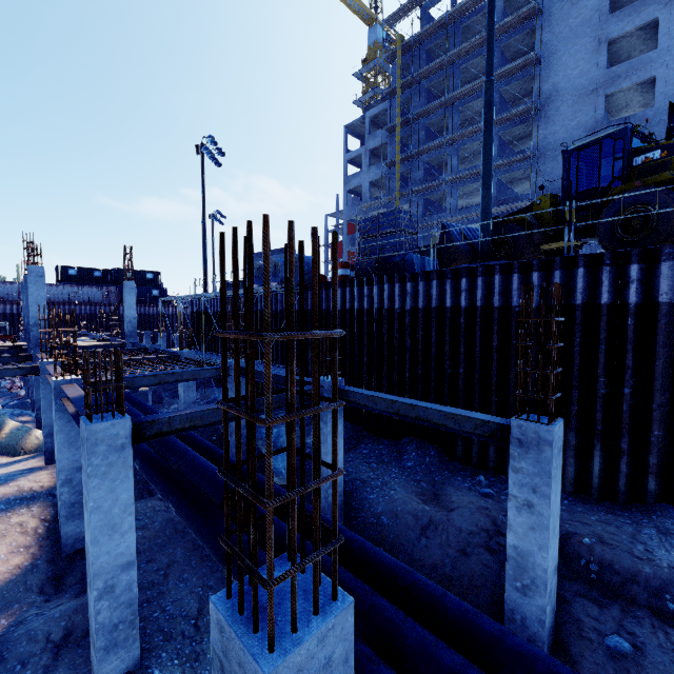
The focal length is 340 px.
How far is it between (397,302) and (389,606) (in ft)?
29.6

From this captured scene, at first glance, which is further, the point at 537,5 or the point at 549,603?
the point at 537,5

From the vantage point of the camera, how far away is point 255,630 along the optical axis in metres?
1.77

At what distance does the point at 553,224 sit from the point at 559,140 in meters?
23.4

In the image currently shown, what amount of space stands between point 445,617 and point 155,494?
11.6 meters

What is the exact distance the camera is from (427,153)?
3709cm

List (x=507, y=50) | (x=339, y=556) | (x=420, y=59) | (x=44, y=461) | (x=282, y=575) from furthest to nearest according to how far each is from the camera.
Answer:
(x=420, y=59), (x=507, y=50), (x=44, y=461), (x=339, y=556), (x=282, y=575)

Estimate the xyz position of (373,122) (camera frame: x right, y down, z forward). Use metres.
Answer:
(4.85, -28.64, 45.03)

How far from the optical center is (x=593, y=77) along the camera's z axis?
1053 inches

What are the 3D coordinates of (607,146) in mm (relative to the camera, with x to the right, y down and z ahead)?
(9024, -6350, 11258)

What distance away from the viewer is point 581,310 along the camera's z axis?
8.39 m

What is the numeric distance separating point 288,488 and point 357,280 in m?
11.9

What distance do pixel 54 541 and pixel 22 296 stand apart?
819 inches

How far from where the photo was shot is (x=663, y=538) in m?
6.75

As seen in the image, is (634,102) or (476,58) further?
(476,58)

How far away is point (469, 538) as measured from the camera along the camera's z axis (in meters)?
7.75

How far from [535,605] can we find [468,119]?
44.3 m

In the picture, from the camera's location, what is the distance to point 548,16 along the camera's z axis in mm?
28719

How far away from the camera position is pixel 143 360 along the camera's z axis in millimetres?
14898

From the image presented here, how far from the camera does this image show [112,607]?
5488 millimetres

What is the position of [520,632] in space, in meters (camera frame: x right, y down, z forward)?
(3.01, 4.83, 5.52)

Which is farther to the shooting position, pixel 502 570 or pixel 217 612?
pixel 502 570

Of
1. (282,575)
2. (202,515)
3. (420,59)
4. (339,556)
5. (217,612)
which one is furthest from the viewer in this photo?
(420,59)
